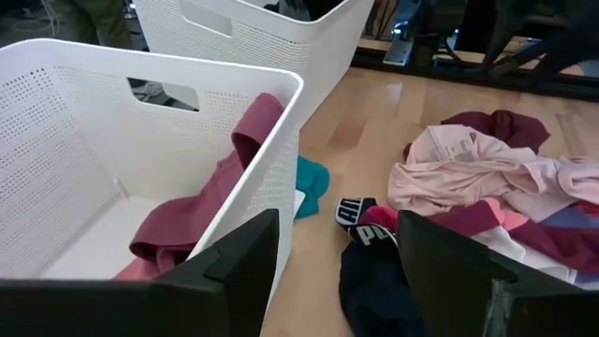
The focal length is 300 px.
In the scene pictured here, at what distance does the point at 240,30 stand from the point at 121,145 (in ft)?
0.651

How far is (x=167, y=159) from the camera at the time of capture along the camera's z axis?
13.53 inches

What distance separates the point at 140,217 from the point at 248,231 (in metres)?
0.377

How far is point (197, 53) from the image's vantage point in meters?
0.436

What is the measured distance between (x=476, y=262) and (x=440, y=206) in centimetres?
37.0

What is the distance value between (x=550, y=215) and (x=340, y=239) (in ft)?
0.828

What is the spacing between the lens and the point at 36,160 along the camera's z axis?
0.312m

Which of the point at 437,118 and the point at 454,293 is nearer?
the point at 454,293

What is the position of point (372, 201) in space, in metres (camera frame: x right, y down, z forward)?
(0.090, 0.038, 0.386)

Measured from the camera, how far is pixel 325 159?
0.481 meters

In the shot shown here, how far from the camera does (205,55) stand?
1.412 ft

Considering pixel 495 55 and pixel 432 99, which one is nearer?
pixel 495 55

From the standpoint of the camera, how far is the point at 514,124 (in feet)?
1.550

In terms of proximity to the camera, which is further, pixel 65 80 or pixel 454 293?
pixel 65 80

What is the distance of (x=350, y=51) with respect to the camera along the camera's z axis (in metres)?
0.601

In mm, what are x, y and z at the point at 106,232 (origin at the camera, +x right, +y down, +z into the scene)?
(-251, 78, 385)

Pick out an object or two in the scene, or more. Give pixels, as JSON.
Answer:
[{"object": "white lettered band", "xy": [368, 225]}, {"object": "maroon garment", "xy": [202, 202]}]

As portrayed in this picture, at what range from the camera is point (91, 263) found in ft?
1.162
